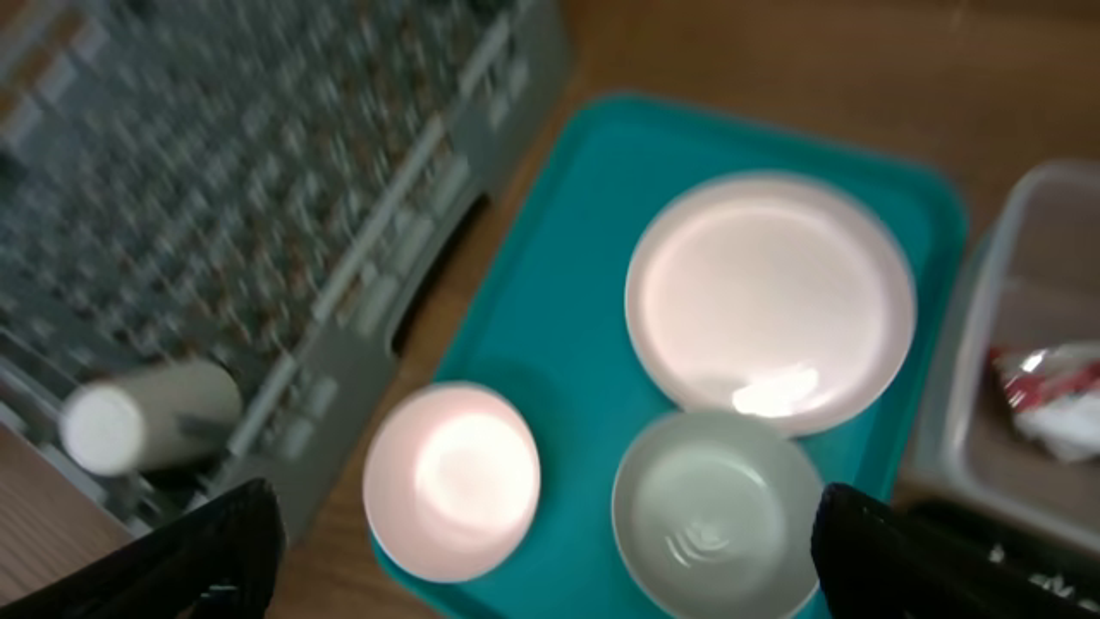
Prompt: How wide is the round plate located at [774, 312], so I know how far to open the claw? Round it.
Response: 19 cm

